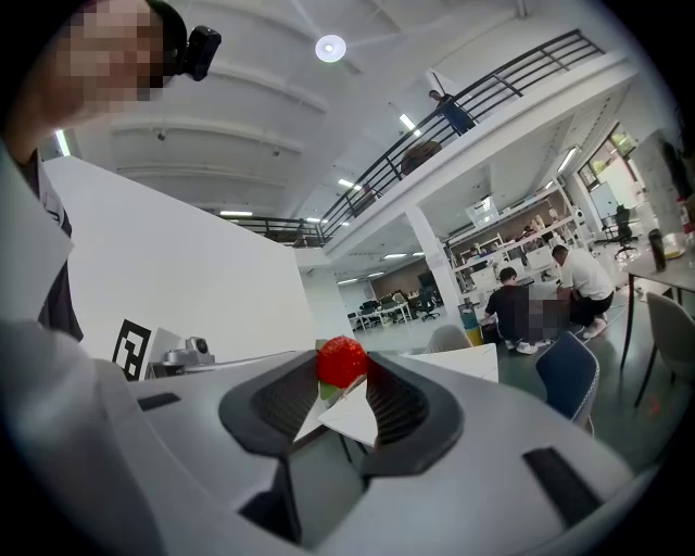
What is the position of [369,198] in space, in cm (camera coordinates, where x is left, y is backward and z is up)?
(-55.0, -345.3, 171.7)

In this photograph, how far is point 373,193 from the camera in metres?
3.449

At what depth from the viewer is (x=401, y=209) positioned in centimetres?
266.7

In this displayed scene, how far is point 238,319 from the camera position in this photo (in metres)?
1.166

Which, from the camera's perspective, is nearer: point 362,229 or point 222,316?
point 222,316

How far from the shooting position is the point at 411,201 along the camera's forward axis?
251.5 centimetres

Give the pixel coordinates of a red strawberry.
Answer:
[341,361]

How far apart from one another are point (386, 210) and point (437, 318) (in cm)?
390.0

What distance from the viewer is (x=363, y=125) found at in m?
3.030

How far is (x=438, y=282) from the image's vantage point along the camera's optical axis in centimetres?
238.7

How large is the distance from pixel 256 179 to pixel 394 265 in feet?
19.661

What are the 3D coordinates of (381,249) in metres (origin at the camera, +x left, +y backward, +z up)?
(-1.176, -5.168, 0.824)

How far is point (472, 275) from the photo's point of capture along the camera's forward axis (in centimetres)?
210.0

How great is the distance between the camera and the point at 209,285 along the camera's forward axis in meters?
1.085

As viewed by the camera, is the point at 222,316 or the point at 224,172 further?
the point at 224,172

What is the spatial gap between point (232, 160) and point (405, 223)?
5.209 meters

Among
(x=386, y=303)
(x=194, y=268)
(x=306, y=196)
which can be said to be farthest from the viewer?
(x=386, y=303)

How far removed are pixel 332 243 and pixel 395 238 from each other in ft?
6.158
